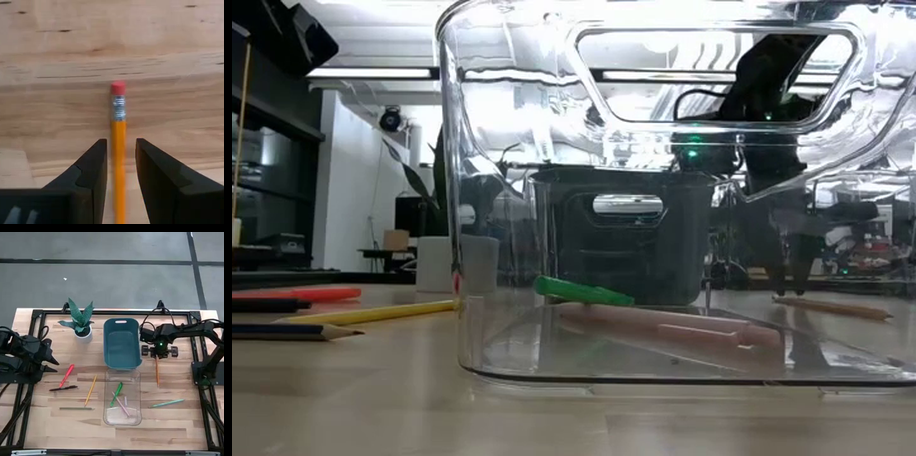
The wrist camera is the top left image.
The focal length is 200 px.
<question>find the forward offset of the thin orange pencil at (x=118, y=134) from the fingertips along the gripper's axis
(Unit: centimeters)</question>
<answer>0.6cm.</answer>
